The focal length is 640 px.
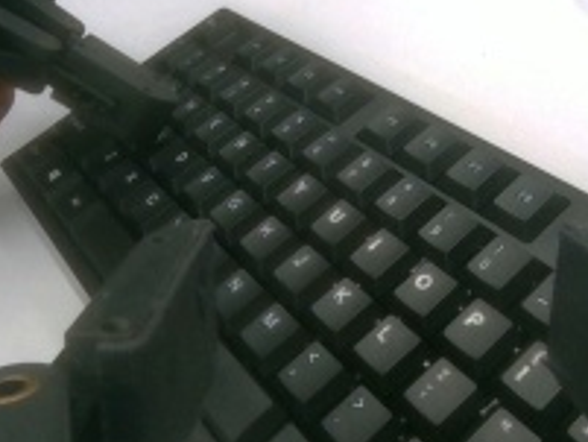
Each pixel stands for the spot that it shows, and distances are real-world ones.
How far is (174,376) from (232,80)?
0.205 metres

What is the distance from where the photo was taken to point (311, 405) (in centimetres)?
16.2

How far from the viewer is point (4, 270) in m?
0.260

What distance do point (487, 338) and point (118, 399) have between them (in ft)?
0.366

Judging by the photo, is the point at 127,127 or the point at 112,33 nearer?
the point at 127,127

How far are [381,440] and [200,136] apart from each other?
0.140 metres

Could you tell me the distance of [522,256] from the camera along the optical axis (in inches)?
6.64

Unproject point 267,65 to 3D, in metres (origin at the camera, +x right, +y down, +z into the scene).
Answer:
(-0.010, -0.064, 0.262)

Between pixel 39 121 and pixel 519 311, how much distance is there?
0.258 meters

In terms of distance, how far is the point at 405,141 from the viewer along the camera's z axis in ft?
0.708

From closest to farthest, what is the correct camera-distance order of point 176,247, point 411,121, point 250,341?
point 176,247 < point 250,341 < point 411,121

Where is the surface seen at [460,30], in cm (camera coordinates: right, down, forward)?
(7.5, -8.5, 28.0)

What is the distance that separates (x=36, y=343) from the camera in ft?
0.754

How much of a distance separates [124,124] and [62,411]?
191 mm

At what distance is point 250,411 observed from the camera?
16.7 cm

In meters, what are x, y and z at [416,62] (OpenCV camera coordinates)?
(0.054, -0.069, 0.274)

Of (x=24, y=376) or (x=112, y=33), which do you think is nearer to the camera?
(x=24, y=376)

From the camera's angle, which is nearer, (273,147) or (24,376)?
(24,376)

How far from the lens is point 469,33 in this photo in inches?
10.88

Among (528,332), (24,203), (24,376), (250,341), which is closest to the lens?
(24,376)

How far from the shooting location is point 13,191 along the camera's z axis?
29.3 centimetres

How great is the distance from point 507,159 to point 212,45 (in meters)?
0.156

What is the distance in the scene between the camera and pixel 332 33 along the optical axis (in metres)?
0.306
